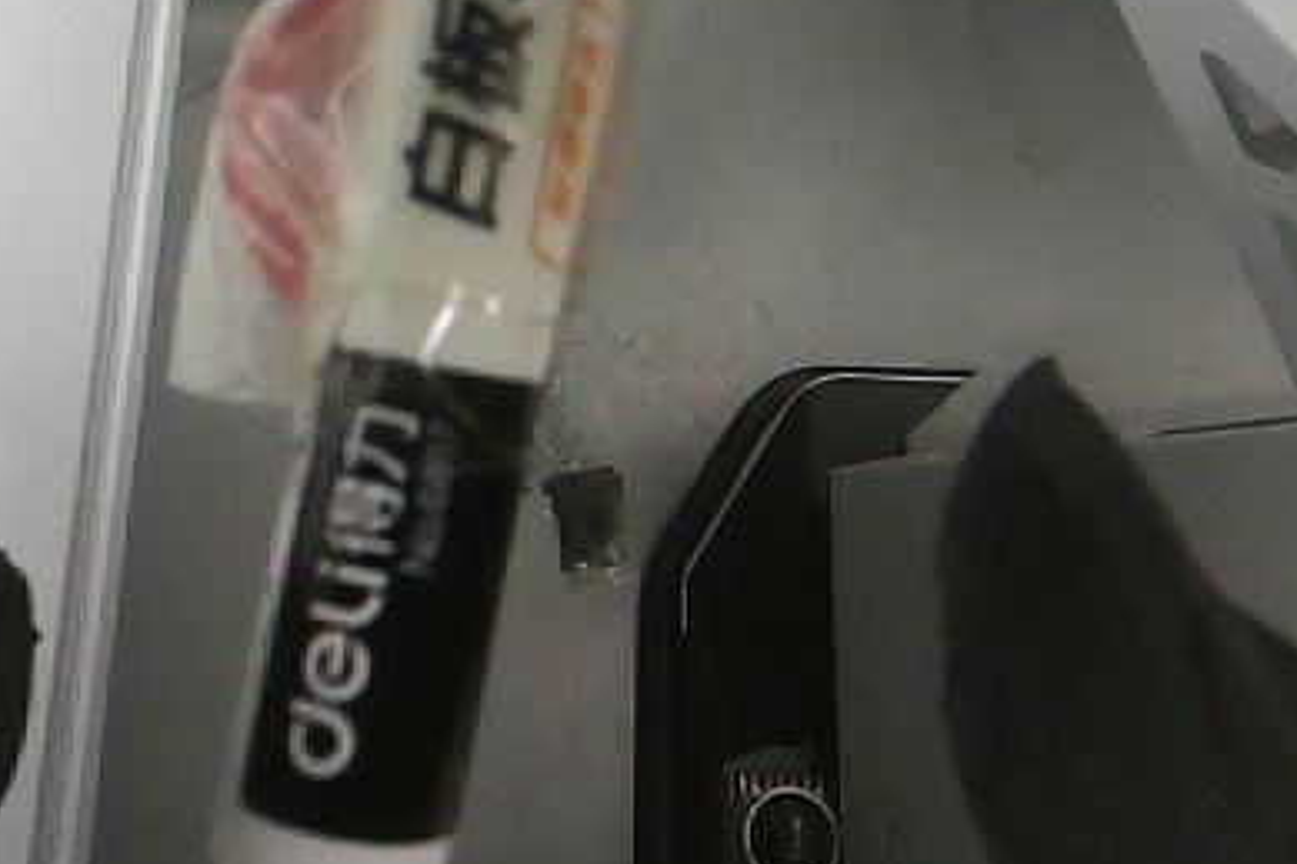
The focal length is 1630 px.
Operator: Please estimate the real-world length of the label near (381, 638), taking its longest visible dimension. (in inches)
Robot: 1.1 in
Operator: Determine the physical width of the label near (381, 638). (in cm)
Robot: 1.3 cm
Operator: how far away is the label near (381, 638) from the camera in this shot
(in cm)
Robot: 9.7 cm
